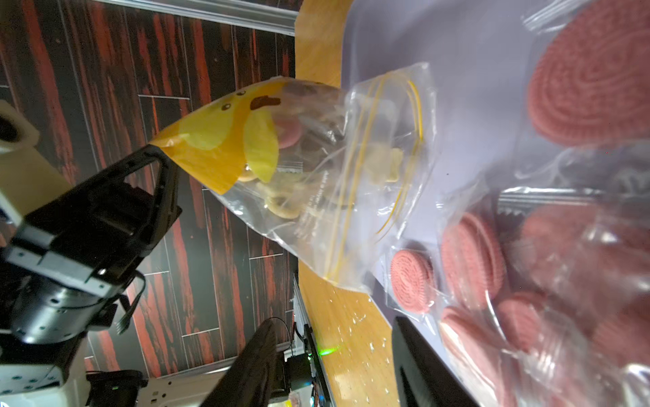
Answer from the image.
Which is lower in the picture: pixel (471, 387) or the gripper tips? pixel (471, 387)
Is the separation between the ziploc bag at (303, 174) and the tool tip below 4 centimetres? no
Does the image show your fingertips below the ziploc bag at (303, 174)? yes
